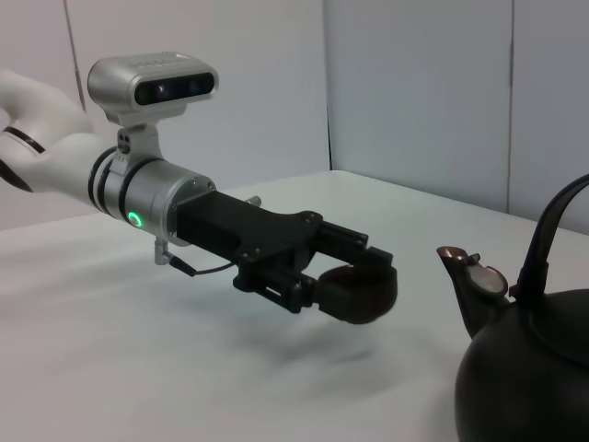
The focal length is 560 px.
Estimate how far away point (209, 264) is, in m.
0.588
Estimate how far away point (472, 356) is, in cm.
25.2
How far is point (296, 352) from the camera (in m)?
0.404
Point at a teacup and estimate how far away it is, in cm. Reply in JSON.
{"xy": [359, 290], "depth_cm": 32.9}
